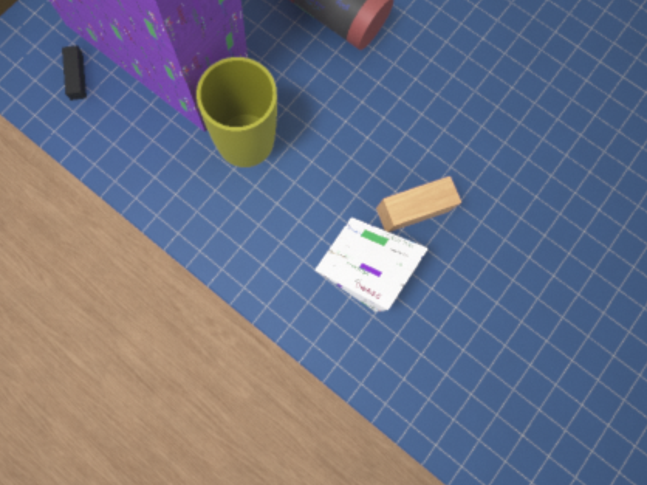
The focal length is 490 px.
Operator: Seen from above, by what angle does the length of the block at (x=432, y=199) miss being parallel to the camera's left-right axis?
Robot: 20°
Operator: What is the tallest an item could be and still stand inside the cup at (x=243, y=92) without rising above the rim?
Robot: 9.3 cm
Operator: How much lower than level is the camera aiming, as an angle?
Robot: 78°
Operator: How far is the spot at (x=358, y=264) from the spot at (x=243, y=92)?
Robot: 18.9 cm
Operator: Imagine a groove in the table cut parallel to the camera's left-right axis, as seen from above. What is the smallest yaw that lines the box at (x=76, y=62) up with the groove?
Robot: 80°
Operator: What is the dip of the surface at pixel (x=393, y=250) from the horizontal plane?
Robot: 38°
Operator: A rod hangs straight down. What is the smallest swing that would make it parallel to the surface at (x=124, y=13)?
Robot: 0°
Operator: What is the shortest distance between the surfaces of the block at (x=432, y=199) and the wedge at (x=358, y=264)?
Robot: 0.6 cm
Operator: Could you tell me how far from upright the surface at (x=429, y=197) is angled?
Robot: 90°
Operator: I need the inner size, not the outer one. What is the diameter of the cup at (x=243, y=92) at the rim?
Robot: 5.8 cm
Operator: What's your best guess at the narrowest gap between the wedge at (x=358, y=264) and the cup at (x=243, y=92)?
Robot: 10.2 cm
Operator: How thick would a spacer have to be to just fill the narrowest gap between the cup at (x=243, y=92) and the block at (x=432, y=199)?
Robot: 11.5 cm
